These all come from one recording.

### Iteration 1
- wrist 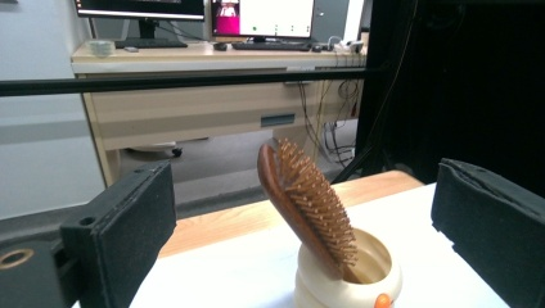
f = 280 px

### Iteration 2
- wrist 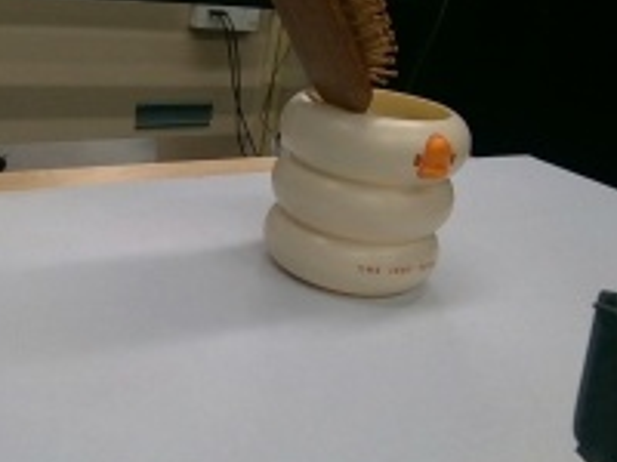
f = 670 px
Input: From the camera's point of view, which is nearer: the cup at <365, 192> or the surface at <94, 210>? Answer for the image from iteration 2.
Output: The cup at <365, 192>
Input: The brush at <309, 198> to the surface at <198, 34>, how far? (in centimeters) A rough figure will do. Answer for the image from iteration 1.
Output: Approximately 178 cm
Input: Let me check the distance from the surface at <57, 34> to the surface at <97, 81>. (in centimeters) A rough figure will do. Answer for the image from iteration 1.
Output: Approximately 35 cm
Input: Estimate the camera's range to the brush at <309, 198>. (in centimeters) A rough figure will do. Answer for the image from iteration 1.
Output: Approximately 21 cm
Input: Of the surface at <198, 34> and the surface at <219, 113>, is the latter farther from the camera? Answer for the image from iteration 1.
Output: No
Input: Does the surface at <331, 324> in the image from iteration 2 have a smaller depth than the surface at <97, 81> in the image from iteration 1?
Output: Yes
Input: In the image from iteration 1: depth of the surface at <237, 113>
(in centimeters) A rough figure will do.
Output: Approximately 149 cm
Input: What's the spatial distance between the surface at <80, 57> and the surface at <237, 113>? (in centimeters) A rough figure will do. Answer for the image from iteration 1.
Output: Approximately 71 cm
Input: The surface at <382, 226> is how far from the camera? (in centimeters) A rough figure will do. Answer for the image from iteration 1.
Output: Approximately 47 cm
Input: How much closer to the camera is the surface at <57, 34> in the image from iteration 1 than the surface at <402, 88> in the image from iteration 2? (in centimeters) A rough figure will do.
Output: 60 cm
